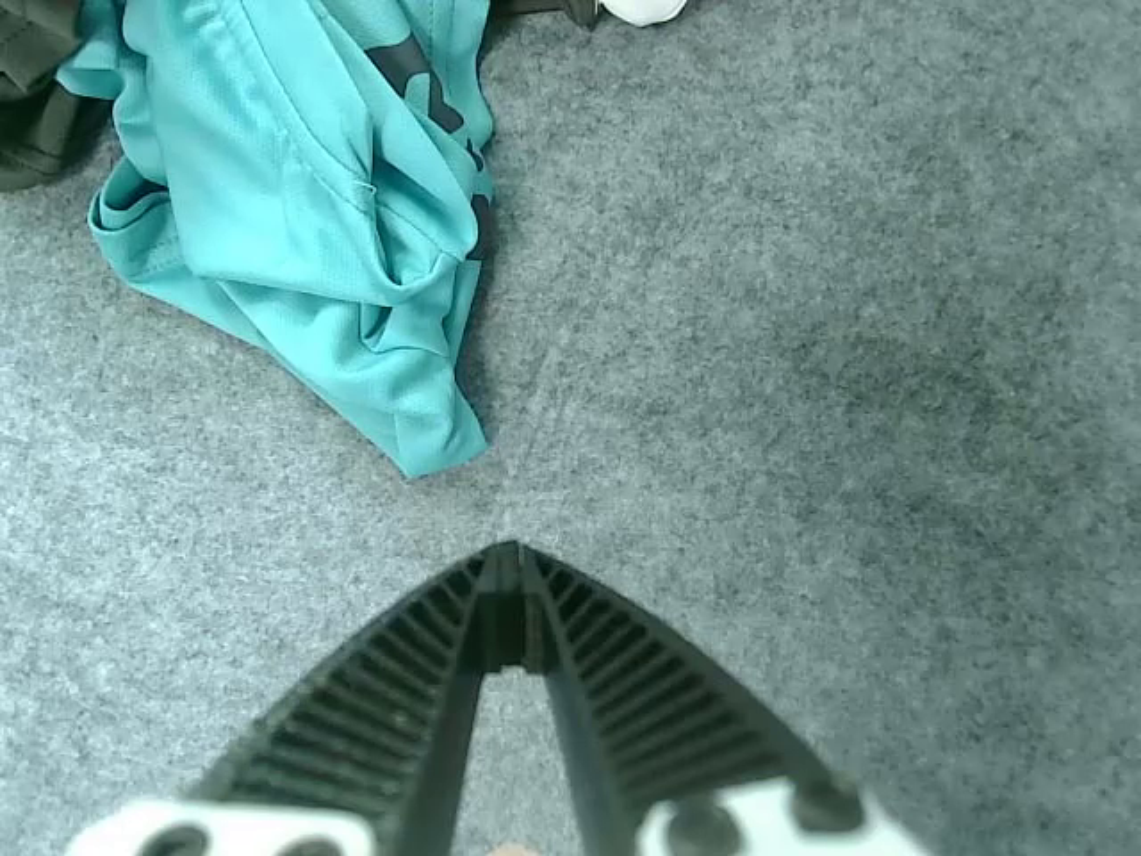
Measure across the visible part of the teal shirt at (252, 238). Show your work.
Real size ≈ 12.0 cm
Opposite edges: (97, 238), (478, 238)
Size in the image = 478 - 97 = 381 px
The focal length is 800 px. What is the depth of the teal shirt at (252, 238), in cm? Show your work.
Depth = focal length × real size / size in the image = 800 × 12.0 / 381 = 25.2 cm
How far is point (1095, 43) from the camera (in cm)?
26.3
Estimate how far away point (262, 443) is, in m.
0.274
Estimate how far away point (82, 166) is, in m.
0.275
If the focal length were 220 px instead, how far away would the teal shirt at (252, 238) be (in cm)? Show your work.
Depth = focal length × real size / size in the image = 220 × 12.0 / 381 = 6.9 cm
